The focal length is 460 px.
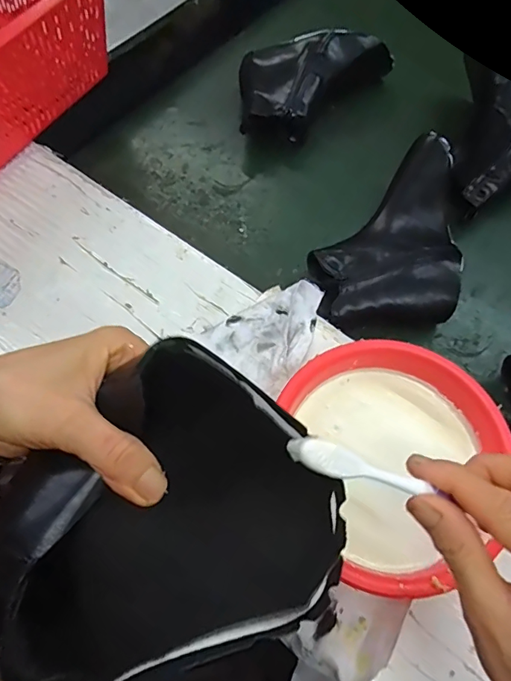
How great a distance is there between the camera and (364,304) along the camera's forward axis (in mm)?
501

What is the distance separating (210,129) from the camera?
26.52 inches

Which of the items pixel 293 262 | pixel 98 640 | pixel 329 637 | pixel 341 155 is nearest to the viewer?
pixel 98 640

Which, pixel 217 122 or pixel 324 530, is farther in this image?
pixel 217 122

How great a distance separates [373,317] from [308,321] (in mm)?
75

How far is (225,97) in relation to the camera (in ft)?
2.306

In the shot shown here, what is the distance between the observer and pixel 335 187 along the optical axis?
628 millimetres

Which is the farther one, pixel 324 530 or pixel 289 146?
pixel 289 146

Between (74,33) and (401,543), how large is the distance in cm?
64.6

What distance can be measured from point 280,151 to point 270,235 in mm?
145

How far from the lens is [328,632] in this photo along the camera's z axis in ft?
1.221

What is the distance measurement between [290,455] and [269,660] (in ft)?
0.977

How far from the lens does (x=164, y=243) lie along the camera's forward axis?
1.747 ft

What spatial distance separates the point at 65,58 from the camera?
1.840ft

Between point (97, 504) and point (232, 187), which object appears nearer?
point (97, 504)

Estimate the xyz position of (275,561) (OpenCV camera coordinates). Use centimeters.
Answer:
(1.0, 11.1, 23.3)

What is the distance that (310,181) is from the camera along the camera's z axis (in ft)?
2.093

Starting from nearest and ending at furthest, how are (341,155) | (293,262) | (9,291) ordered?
(9,291) → (293,262) → (341,155)

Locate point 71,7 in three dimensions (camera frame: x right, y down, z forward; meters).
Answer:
(-0.208, -0.376, 0.523)

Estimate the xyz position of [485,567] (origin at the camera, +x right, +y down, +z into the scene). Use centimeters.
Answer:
(10.8, 10.7, 21.9)

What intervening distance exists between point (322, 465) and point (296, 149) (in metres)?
0.548

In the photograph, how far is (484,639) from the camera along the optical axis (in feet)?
0.704

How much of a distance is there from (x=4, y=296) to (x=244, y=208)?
311mm
